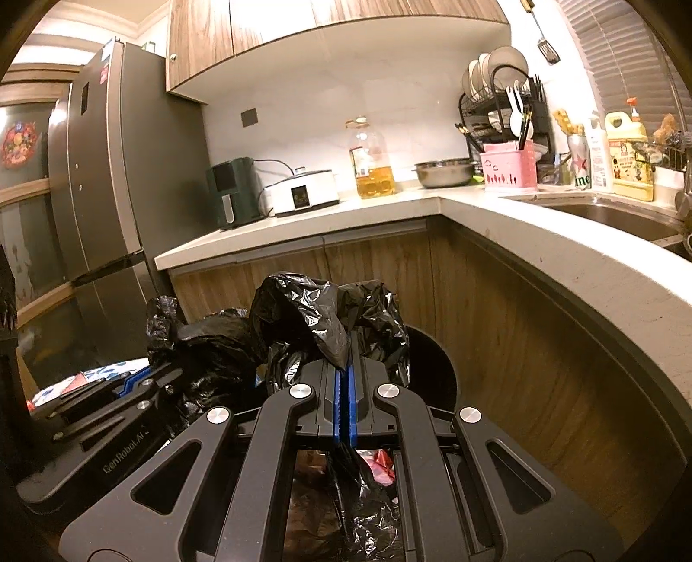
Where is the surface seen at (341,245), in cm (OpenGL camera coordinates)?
(-0.2, 8.3, -74.0)

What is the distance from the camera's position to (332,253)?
751 mm

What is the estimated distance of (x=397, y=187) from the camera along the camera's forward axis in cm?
112.5

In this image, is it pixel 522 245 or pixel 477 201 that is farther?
pixel 477 201

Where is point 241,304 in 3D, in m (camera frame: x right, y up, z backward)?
(-0.337, -0.097, -0.837)

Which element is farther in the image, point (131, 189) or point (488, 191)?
point (131, 189)

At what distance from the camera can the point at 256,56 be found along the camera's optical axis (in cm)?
77.0

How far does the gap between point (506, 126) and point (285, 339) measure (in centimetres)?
98.7

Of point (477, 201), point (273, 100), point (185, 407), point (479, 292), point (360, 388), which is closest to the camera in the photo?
point (360, 388)

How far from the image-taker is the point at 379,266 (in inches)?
29.49

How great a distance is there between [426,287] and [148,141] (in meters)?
1.174

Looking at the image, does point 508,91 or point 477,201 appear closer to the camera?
point 477,201

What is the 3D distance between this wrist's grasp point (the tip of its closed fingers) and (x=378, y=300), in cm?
3.1

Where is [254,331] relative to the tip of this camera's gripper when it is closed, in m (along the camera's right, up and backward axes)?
(-0.048, 0.007, -0.003)

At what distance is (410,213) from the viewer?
2.199 ft

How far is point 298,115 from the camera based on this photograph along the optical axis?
110.3 centimetres

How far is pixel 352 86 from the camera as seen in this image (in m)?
1.034

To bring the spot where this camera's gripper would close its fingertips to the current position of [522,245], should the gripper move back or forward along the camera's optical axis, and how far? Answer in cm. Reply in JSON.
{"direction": "forward", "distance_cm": 12.6}

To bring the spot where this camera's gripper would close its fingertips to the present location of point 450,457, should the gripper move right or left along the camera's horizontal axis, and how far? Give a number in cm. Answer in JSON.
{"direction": "right", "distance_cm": 3.2}

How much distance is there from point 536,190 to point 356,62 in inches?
41.13

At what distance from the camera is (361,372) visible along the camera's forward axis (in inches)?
3.78

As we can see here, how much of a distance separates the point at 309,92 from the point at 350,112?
23.5 centimetres

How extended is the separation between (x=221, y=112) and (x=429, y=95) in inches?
42.44

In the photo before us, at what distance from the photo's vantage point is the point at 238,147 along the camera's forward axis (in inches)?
46.17

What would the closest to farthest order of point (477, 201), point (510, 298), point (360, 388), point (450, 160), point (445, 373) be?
point (360, 388), point (445, 373), point (510, 298), point (477, 201), point (450, 160)

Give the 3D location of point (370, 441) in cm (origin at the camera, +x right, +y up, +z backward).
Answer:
(0.9, -5.0, -6.8)

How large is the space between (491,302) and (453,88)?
3.705ft
